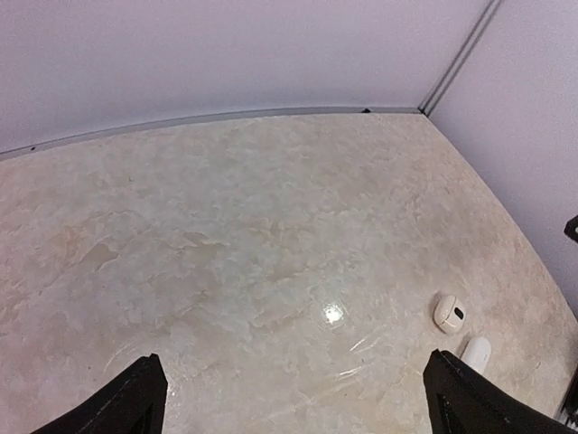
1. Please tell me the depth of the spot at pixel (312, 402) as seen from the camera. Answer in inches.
The camera is 11.0 inches from the spot at pixel (312, 402).
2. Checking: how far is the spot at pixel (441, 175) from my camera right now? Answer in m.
The camera is 0.605 metres from the spot at pixel (441, 175).
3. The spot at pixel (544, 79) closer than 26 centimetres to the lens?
Nope.
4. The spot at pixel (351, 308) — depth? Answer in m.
0.359 metres.
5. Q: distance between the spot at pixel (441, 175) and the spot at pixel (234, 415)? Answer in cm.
My estimate is 57.2 centimetres.
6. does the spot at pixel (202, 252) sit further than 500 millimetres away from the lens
Nope.
